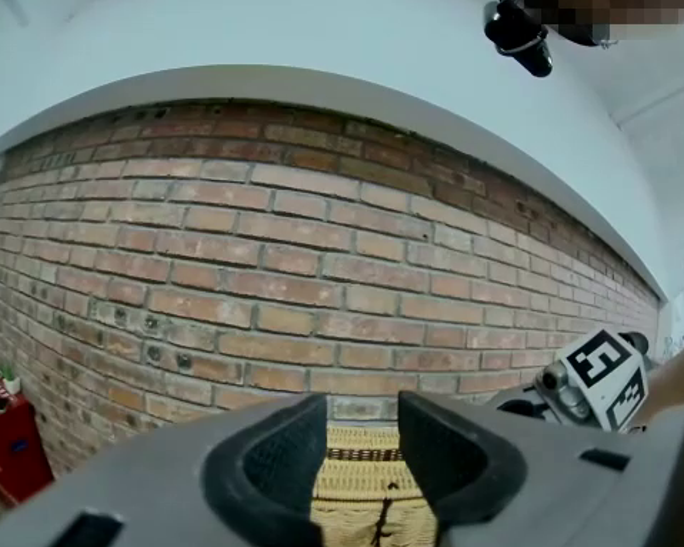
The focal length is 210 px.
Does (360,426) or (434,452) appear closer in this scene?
(434,452)

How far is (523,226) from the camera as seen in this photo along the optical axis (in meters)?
0.527

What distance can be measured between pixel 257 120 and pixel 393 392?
0.694m

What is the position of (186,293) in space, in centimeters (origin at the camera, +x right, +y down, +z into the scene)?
(-31.1, 3.5, 38.4)

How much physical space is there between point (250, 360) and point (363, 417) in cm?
26.2

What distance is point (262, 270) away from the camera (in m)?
0.412

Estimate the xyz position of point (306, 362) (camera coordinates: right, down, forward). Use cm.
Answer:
(-7.1, 17.2, 39.8)

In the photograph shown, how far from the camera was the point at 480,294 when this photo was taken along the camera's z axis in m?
0.472

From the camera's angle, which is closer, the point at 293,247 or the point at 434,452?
the point at 434,452

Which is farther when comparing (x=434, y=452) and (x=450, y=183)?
(x=450, y=183)

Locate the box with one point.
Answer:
[367, 490]

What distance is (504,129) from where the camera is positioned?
37.9 cm

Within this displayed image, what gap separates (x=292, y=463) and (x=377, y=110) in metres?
0.556

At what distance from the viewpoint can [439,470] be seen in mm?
54

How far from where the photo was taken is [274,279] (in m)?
0.412

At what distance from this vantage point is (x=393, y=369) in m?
0.420

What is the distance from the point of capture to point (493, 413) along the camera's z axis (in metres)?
0.053

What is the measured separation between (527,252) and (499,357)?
33.2 cm
